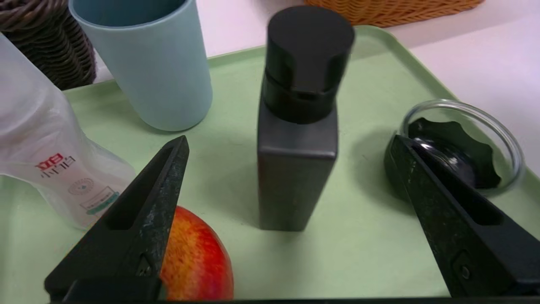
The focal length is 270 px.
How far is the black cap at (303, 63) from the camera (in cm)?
10.3
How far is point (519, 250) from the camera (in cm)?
6.8
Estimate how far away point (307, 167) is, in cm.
11.9
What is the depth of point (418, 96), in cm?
26.9
